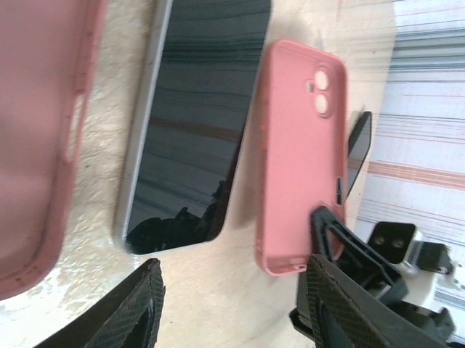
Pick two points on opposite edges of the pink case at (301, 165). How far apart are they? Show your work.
Actual size ≈ 15.2 cm
Endpoints: (300, 271), (304, 45)
Size in the image = √((304 - 300)² + (271 - 45)²) = 226 px
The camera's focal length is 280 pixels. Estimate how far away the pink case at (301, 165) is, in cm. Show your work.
Depth = focal length · actual size / size in the image = 280 · 15.2 / 226 = 18.8 cm
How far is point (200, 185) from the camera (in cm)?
14.7
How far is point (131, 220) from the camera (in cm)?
11.5
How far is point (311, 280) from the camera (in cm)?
8.8
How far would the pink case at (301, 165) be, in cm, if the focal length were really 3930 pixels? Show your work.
Depth = focal length · actual size / size in the image = 3930 · 15.2 / 226 = 264.3 cm
